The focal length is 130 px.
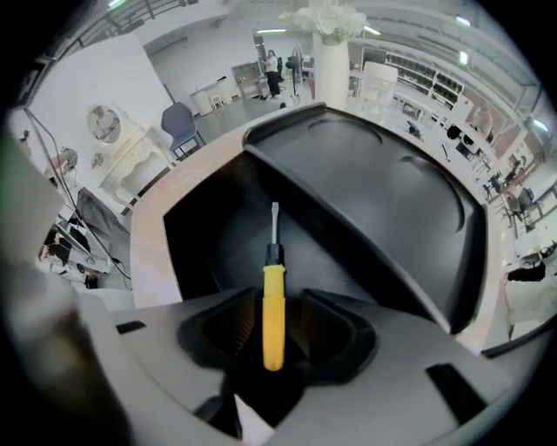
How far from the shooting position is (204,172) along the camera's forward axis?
0.878ft

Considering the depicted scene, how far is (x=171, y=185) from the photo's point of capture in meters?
0.266

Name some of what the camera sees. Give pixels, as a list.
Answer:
- screwdriver [273,318]
- black container [209,234]

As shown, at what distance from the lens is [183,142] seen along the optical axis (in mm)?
1244

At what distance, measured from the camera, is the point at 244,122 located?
2.143 metres
